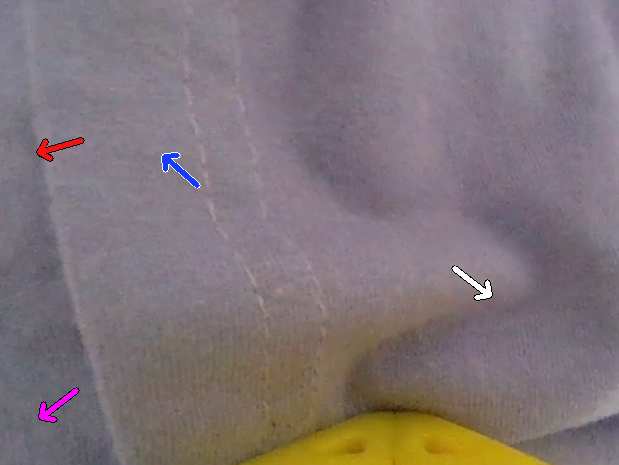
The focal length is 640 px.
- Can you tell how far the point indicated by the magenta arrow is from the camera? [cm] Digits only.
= 8.8
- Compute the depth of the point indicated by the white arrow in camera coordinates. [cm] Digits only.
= 9.6
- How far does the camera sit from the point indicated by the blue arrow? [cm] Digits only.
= 8.8
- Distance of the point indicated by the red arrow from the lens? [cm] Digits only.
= 8.6
